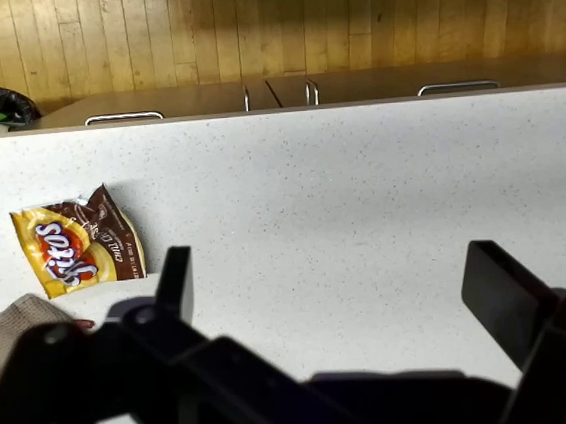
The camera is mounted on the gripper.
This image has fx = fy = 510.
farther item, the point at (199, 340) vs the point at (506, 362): The point at (506, 362).
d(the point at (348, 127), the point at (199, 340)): 46.8 cm.
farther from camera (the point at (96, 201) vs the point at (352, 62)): The point at (352, 62).
